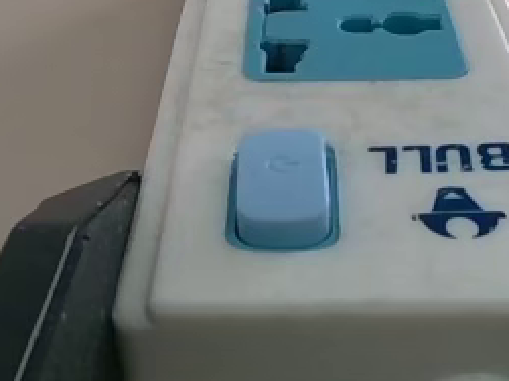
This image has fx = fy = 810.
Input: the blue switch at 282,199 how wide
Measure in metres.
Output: about 0.012 metres
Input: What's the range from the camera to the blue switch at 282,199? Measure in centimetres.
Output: about 8.9 centimetres
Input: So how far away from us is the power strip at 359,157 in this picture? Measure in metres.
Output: about 0.100 metres
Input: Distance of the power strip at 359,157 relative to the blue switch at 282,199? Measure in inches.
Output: about 0.6 inches
